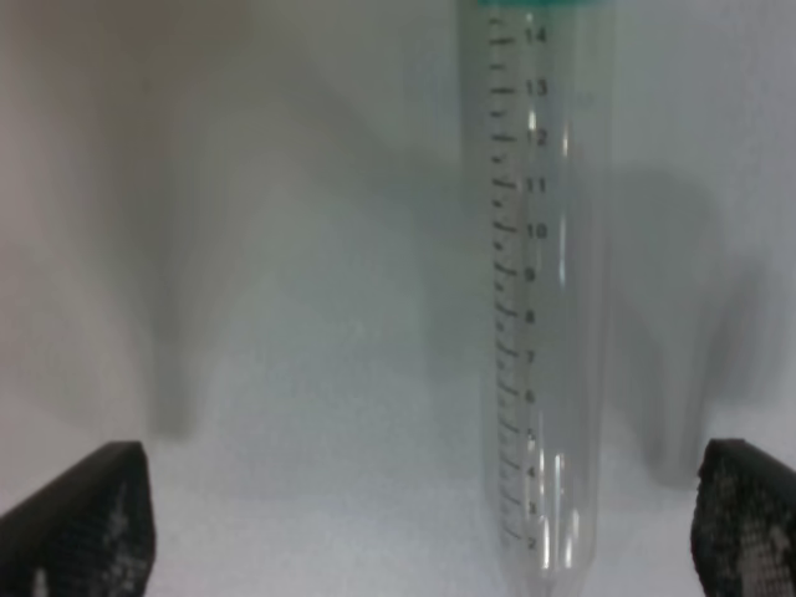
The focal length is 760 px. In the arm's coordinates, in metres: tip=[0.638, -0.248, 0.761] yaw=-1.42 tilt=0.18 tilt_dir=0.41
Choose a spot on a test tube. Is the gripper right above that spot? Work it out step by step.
Test tube: at (541, 312)
Going straight down, the gripper lands at: (416, 451)
Error right in the picture ~ 0.020 m
Error up in the picture ~ 0.026 m
Picture right, in the arm's axes = (cos(yaw), sin(yaw)) = (cos(-1.42), sin(-1.42)) = (0.150, -0.989)
Picture up, in the arm's axes = (-sin(yaw), cos(yaw)) = (0.989, 0.150)
Move = error right * picture right + error up * picture up = 0.020 * (0.150, -0.989) + 0.026 * (0.989, 0.150) = (0.029, -0.016) m
Target = tip + move = (0.638, -0.248) + (0.029, -0.016) = (0.667, -0.264) m
Distance to move = sqrt(0.029**2 + (-0.016)**2) = 0.033 m
Lined up (within 0.02 m)? 0.033 >= 0.02, so no
